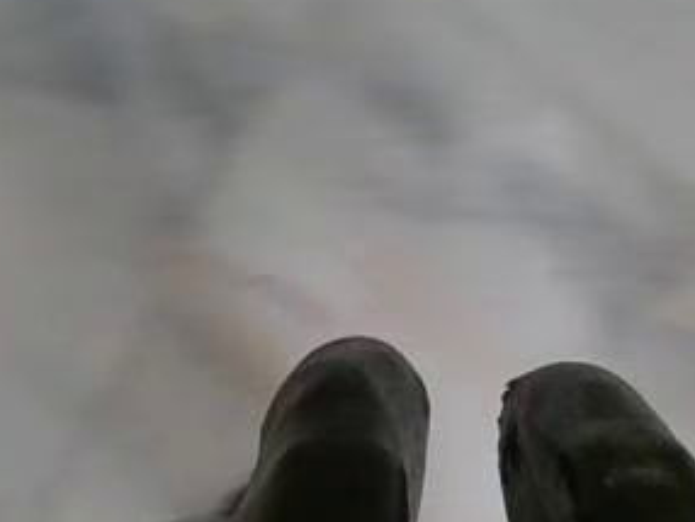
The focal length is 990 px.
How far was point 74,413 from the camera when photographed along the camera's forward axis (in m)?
0.622

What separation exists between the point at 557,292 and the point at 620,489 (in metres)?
0.576

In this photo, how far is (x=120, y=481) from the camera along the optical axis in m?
0.614

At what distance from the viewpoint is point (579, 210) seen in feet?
2.096

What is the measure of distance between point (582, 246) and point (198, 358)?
25.7cm

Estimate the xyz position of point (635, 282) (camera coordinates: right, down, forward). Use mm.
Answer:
(187, 14, 630)

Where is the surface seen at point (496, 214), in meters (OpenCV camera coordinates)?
(0.097, -0.029, 0.640)

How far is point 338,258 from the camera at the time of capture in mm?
639

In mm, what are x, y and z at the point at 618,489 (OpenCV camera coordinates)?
(18, 16, 65)

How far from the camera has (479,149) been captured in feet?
2.134

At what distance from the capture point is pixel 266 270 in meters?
0.639

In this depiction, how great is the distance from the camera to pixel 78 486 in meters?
0.614

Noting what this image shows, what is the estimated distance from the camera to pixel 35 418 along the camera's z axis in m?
0.623

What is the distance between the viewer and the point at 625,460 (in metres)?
0.069

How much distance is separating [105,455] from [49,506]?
46 millimetres
